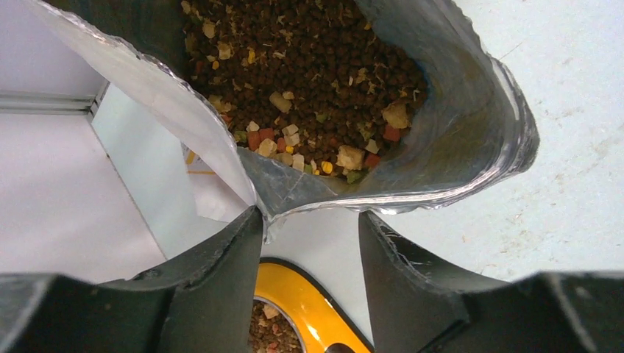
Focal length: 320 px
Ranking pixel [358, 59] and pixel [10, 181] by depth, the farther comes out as pixel [10, 181].
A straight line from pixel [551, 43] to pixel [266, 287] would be 40.3 centimeters long.
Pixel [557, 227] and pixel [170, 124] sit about 32.5 centimeters from each other.
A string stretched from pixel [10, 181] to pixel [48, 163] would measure 6.6 centimeters.
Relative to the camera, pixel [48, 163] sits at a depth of 56.8 centimeters.
